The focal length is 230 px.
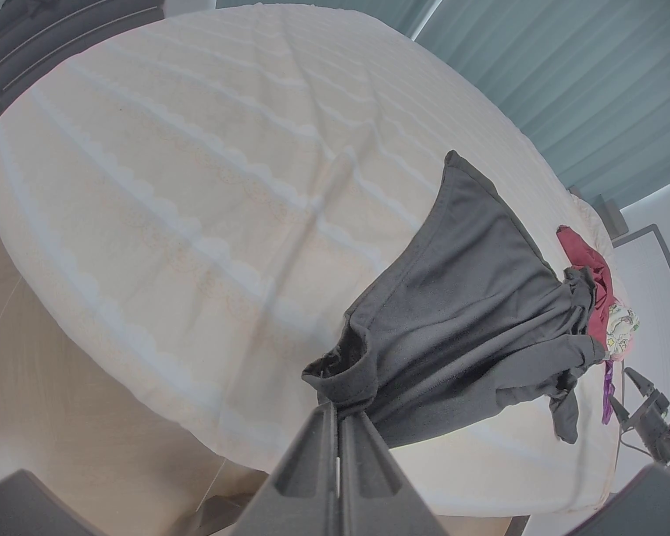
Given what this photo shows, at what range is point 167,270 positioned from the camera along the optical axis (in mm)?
128

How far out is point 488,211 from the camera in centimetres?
27.7

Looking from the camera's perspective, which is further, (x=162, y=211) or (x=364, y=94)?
(x=364, y=94)

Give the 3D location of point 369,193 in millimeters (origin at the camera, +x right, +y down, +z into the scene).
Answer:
(34, -73, 217)

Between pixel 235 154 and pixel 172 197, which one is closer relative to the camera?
pixel 172 197

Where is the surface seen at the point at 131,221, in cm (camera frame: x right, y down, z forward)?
(-14.5, -3.7, 12.9)

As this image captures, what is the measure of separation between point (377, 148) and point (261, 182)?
15.0cm

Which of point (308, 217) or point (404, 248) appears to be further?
point (404, 248)

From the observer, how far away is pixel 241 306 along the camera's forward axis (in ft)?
0.452

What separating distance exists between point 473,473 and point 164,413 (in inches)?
10.76

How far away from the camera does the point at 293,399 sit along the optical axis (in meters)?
0.127

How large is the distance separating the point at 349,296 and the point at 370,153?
17.2cm

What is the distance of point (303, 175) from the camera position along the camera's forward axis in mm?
195

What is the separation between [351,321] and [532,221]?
0.504 metres

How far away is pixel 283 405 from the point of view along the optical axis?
4.86 inches

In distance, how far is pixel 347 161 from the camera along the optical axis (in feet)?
0.727

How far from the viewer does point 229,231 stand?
0.503 feet

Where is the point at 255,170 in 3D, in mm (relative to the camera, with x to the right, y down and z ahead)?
(-67, -83, 181)

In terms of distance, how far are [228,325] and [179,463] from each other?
1.734 feet

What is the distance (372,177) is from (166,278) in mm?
204

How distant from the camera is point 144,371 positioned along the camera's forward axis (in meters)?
0.105

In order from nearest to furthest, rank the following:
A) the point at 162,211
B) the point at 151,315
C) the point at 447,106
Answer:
the point at 151,315, the point at 162,211, the point at 447,106

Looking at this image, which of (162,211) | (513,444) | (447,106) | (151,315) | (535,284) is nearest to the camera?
(151,315)
